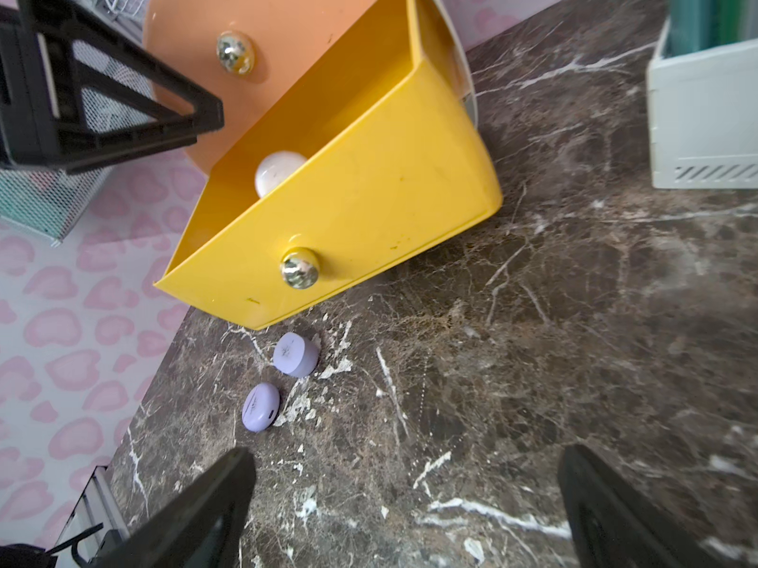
* **jaws-to-small metal knob at pixel (299,267) translation:** left: 5.9 centimeters / up: 1.5 centimeters / forward: 10.3 centimeters
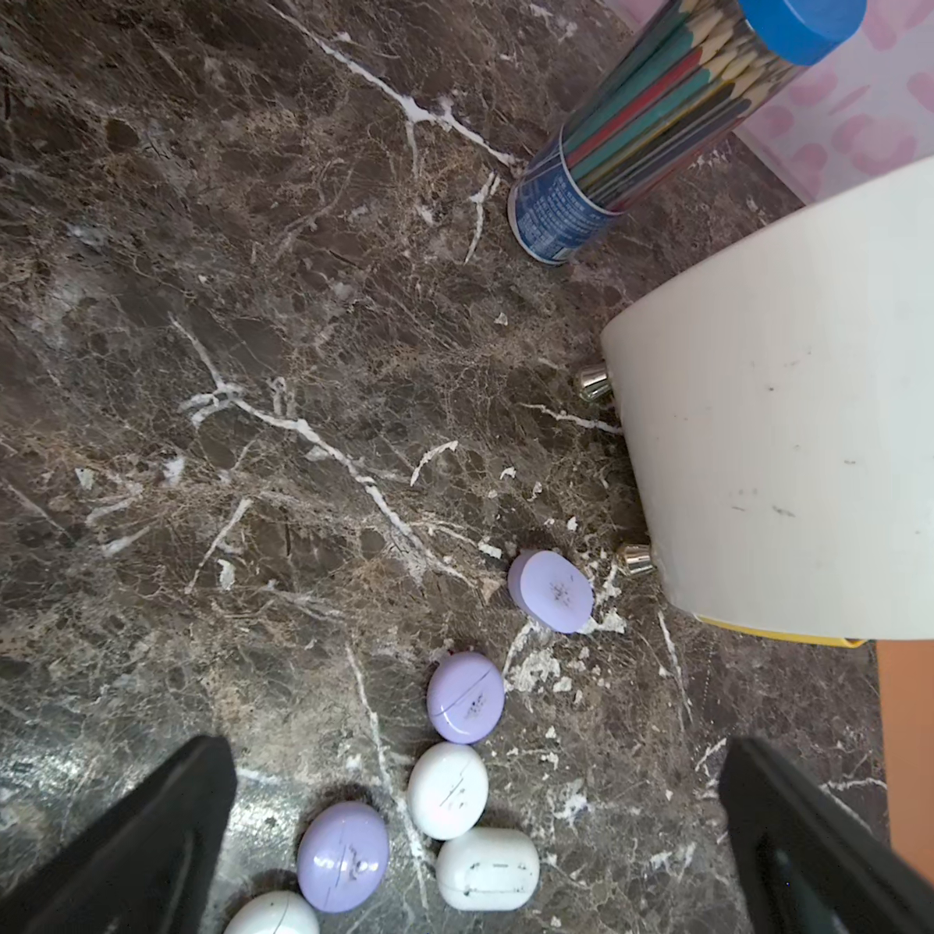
* **jaws-to-blue-lidded pencil tube at pixel (714,56) translation:** right: 10.4 centimeters / up: 13.5 centimeters / forward: 21.8 centimeters
